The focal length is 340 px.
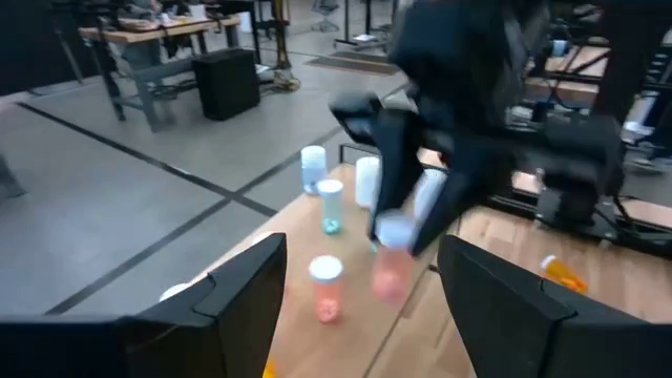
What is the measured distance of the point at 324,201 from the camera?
383 millimetres

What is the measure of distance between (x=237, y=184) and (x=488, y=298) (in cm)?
246.5

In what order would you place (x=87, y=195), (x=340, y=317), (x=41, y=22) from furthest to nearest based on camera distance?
(x=41, y=22) → (x=87, y=195) → (x=340, y=317)

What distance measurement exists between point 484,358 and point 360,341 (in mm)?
226

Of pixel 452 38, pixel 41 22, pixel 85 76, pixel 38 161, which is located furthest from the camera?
pixel 85 76

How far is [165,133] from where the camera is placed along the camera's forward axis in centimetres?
314.0

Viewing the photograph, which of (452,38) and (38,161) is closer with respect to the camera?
(452,38)

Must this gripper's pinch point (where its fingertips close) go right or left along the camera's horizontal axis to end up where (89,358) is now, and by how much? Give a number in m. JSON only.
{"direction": "left", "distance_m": 0.036}

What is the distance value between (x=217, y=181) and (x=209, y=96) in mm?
1228

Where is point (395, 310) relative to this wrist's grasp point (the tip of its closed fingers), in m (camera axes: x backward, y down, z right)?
(-0.205, 0.091, 0.043)

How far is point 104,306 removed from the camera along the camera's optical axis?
5.088 feet

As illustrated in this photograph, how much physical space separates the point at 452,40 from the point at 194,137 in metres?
3.265

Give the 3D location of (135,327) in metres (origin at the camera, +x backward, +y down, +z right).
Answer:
(-0.035, 0.014, -0.021)

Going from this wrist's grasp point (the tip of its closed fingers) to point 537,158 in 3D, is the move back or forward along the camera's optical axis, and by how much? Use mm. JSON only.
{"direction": "forward", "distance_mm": 99}

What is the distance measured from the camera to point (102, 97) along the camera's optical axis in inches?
158.08

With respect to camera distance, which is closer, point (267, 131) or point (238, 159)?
point (238, 159)

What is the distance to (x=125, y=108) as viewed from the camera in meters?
3.701

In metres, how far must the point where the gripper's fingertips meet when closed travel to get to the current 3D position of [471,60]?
0.114

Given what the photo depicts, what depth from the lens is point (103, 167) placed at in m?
2.640

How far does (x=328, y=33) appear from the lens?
662.9cm

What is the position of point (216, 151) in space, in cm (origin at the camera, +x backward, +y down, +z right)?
(-283.7, -33.5, -101.3)

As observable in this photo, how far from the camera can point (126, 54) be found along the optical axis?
9.579ft

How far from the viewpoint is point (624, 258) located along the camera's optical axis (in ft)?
1.842

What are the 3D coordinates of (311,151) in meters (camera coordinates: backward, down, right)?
(-0.452, -0.053, -0.035)

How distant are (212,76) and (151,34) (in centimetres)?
56.6

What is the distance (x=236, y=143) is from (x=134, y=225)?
3.831 feet

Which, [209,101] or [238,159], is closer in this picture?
[238,159]
